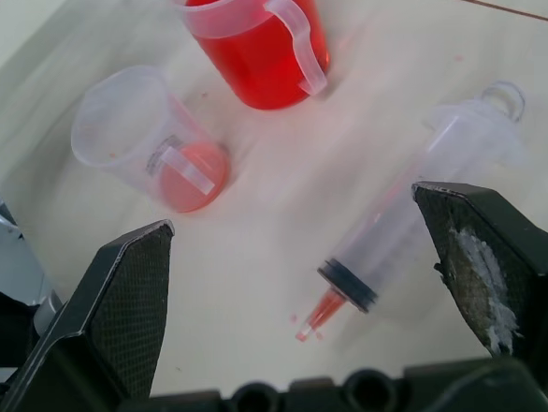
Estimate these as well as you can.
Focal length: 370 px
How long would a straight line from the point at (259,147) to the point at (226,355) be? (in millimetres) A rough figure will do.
Approximately 129 mm
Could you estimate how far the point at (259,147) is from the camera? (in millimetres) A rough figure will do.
Approximately 245 mm
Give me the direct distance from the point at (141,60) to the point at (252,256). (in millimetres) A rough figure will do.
Approximately 237 mm
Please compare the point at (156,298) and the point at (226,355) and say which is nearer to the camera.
The point at (156,298)
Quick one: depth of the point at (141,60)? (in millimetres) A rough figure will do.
Approximately 340 mm
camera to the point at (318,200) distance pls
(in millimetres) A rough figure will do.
Approximately 216 mm
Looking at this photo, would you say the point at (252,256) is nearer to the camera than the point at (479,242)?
No
